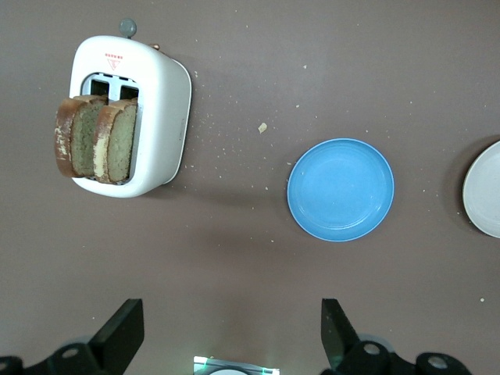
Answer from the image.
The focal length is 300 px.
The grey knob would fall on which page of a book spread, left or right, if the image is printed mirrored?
Right.

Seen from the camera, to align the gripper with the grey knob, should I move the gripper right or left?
Left.

